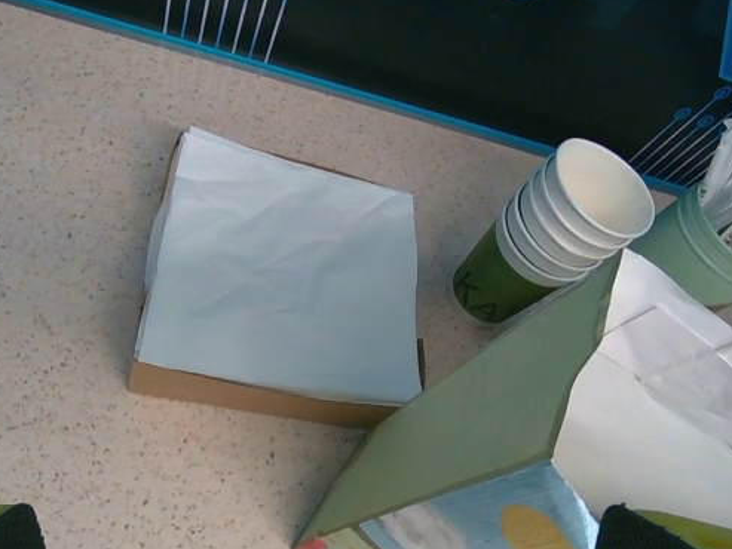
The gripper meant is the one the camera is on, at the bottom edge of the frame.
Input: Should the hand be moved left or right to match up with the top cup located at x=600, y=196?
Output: right
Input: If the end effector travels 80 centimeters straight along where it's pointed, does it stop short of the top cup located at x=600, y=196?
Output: No.
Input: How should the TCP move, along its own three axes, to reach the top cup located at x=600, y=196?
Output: Right 21.8 centimeters, down 4.1 centimeters and forward 38.3 centimeters.
